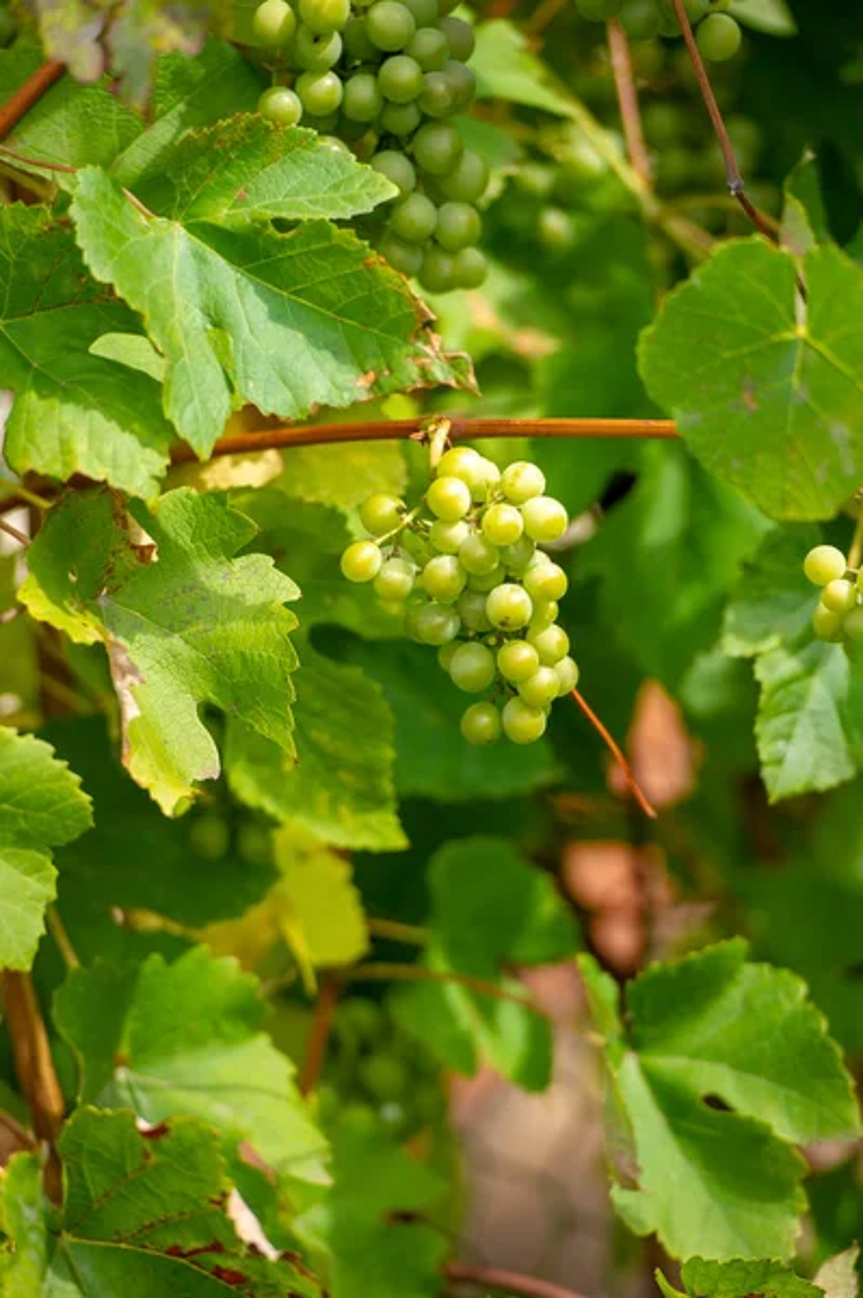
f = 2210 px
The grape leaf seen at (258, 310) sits 712mm from the camera.
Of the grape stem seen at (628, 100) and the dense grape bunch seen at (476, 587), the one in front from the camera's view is the dense grape bunch.
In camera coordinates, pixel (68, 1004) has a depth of 816mm.
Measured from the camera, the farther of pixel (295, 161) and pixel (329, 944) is pixel (329, 944).
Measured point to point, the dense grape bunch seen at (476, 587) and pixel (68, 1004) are 236mm apart.
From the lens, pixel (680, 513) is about 1025mm away.
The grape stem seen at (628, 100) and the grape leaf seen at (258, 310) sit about 397mm from each other.
